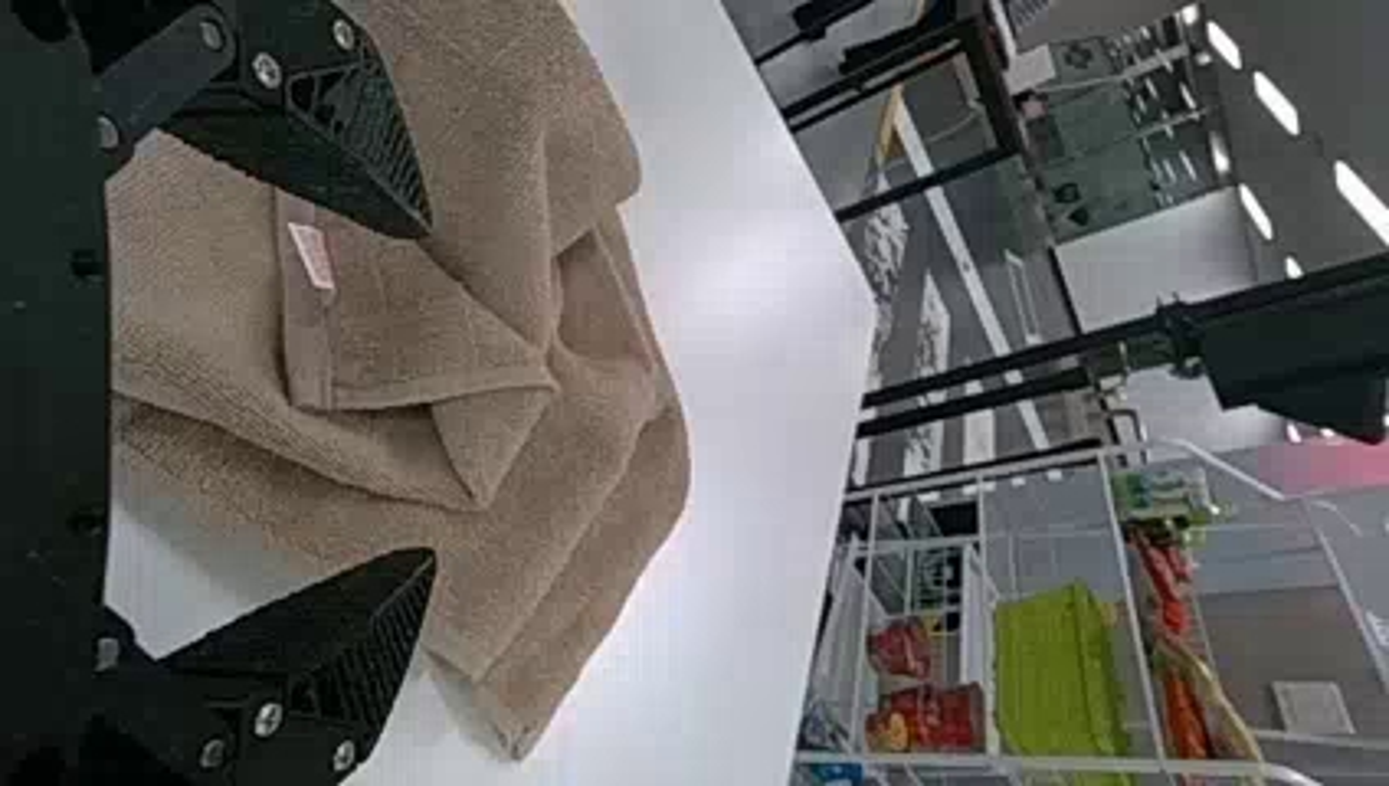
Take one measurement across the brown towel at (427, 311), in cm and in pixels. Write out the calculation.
Actual size ≈ 23.1 cm
Opposite edges: (269, 541), (595, 69)
Size in the image = √((595 − 269)² + (541 − 69)²) = 574 px
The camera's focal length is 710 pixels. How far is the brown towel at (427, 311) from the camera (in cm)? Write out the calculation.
Distance from the camera = focal length × actual size / size in the image = 710 × 23.1 / 574 = 28.6 cm
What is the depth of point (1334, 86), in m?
5.47
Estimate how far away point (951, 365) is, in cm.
446.4
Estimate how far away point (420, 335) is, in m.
0.28
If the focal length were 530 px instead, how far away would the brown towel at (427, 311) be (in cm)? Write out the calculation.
Distance from the camera = focal length × actual size / size in the image = 530 × 23.1 / 574 = 21.3 cm
